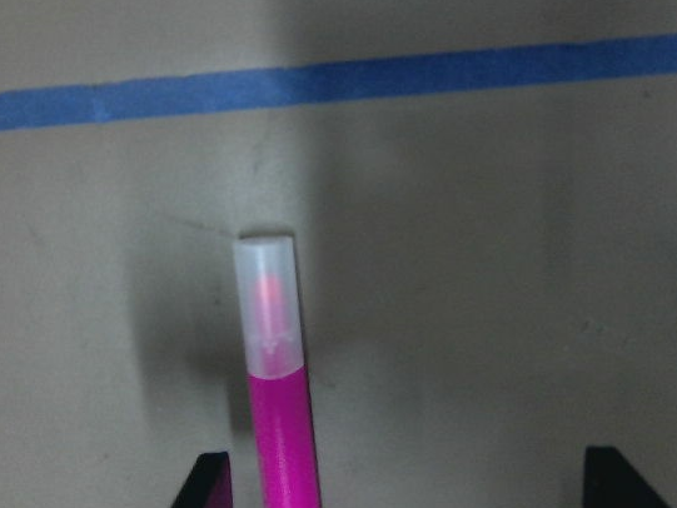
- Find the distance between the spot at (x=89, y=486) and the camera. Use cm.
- Around 17.3 cm.
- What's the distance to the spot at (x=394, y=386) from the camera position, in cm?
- Around 16.8 cm.
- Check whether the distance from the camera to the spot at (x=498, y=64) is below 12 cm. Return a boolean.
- False
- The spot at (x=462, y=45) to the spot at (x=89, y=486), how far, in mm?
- Around 163 mm.
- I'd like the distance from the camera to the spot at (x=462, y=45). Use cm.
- Around 15.1 cm.
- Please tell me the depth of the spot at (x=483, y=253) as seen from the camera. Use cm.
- Around 16.1 cm.
